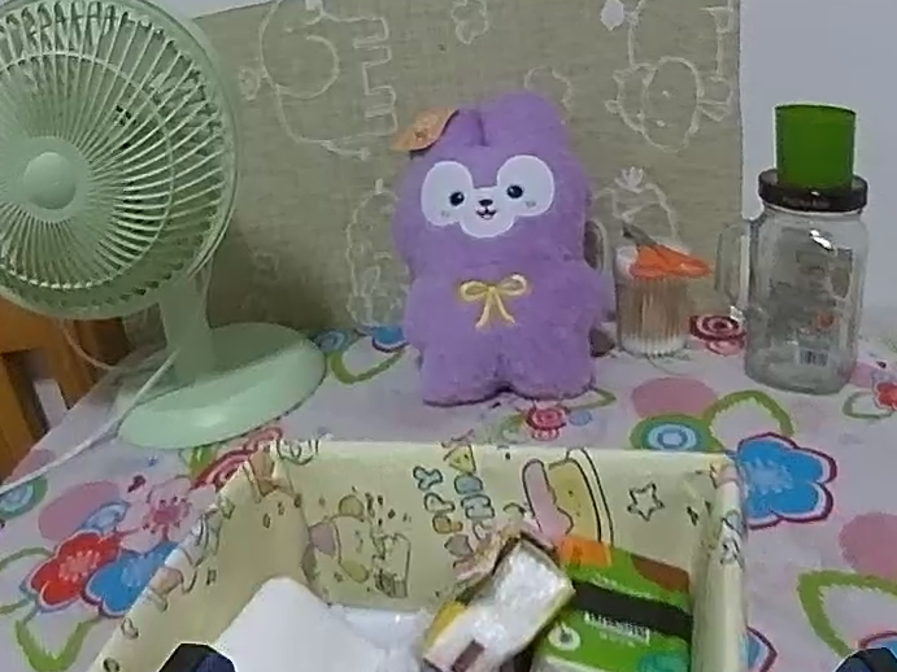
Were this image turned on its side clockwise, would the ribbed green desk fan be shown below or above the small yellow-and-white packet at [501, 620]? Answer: Above
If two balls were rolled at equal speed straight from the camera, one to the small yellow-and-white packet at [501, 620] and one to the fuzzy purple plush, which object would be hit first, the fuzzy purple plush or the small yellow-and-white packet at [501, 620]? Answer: The small yellow-and-white packet
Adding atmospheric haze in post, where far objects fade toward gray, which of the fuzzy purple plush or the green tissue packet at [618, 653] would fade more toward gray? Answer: The fuzzy purple plush
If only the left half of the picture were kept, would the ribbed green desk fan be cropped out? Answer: No
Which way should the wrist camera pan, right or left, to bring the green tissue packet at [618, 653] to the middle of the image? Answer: Right
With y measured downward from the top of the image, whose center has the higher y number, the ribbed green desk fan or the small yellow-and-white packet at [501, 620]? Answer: The small yellow-and-white packet
